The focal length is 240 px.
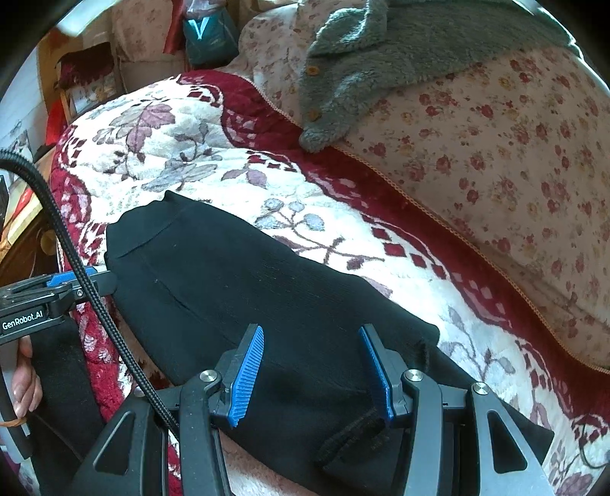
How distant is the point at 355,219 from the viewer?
0.287 metres

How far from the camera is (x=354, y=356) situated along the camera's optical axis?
149 mm

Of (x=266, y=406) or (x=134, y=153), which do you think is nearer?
(x=266, y=406)

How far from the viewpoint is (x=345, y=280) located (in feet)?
0.577

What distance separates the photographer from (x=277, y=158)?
1.234 feet

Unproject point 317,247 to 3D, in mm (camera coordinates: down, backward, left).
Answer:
(-24, -239, -11)

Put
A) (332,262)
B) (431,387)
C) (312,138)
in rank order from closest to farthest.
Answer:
(431,387) → (332,262) → (312,138)

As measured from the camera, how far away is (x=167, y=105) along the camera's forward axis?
324 mm

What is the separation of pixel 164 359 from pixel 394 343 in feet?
0.516

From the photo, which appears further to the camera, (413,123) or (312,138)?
(312,138)

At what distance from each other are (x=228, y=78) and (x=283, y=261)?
537 mm

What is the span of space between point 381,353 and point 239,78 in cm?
63.2

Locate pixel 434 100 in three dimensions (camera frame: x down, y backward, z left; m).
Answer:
(-0.291, -0.279, -0.217)

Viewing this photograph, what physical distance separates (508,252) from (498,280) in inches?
1.91

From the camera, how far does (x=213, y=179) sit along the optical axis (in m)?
0.306

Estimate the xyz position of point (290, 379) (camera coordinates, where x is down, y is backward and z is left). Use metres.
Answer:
(0.069, -0.138, 0.010)

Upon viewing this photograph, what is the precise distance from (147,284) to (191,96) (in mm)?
441

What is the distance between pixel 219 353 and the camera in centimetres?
14.0

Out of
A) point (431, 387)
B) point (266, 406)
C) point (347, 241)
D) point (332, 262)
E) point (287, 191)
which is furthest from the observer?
point (287, 191)

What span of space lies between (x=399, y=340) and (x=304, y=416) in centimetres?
8.2

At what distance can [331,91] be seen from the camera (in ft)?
1.135

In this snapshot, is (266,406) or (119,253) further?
(119,253)

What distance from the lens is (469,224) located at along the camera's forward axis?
0.300m
